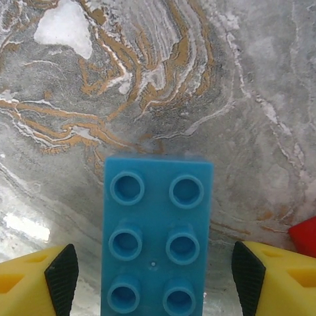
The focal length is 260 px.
How far apart are the spot at (59, 126) and the light-blue brick at (156, 237) in real space, point to point? A rough figure will do. ~2 inches
How far apart are the spot at (80, 300) and the marble desk at (39, 98) in real space, point to point? A rough figure will do. ~3 inches
How far apart are the spot at (55, 141) and the spot at (9, 80) in real space, point to point? A rough figure will do. ~1 inch
How far apart are the spot at (241, 136) and the spot at (103, 135) in real space, point to point? A rough figure will do. ~2 inches
Find the distance between the marble desk at (39, 98) and the camera. A rough figure will do. ~4 inches
Judge whether the light-blue brick at (156, 237) lies more than 7 inches away from the camera. No
I'd like the distance from the camera to the spot at (103, 135). A rough figure will do. ~4 inches
camera to the spot at (9, 80) distance pls
A rough figure will do. ~4 inches
